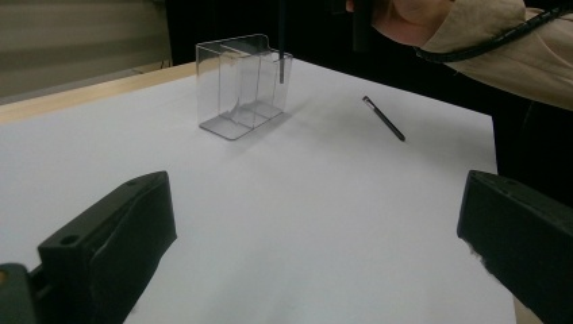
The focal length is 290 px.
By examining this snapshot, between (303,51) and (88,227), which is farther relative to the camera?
(303,51)

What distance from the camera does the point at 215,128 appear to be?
363 mm

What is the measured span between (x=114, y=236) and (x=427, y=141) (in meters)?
0.45

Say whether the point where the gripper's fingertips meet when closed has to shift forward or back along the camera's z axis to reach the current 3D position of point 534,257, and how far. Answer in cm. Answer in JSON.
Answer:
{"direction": "back", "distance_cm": 4.6}

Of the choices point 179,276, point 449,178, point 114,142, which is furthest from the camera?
point 449,178

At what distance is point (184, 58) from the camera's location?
1.38 metres

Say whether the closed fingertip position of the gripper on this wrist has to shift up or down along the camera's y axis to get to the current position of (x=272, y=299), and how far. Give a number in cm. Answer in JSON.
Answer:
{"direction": "down", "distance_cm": 8.5}

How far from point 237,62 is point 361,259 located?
0.23 metres

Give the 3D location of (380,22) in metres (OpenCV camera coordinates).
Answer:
(0.120, -0.179, 0.373)

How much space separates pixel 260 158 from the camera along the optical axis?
336 millimetres

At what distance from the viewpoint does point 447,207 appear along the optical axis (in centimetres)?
31.2

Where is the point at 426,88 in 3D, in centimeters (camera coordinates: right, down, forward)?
(39.6, -21.0, 83.0)

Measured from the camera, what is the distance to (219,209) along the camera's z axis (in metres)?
0.26

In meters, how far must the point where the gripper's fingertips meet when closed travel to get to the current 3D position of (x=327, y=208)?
0.17

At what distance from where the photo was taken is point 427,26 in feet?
1.13

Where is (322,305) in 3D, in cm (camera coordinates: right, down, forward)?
(2.4, 9.8, 19.9)

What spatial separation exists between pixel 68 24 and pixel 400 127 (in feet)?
4.90

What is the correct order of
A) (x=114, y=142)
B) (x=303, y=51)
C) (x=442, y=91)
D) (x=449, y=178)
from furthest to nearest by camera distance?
(x=303, y=51)
(x=442, y=91)
(x=449, y=178)
(x=114, y=142)

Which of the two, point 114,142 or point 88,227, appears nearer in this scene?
point 88,227

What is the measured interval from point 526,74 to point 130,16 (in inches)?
66.28

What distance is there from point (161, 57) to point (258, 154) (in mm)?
1661

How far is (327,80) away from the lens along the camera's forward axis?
0.61m

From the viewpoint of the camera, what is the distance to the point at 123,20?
145.3 centimetres

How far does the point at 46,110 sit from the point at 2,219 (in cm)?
23.2

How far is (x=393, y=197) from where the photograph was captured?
312mm

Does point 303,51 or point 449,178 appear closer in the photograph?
point 449,178

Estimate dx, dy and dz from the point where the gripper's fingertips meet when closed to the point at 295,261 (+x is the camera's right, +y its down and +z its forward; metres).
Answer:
(-0.003, 0.069, 0.112)
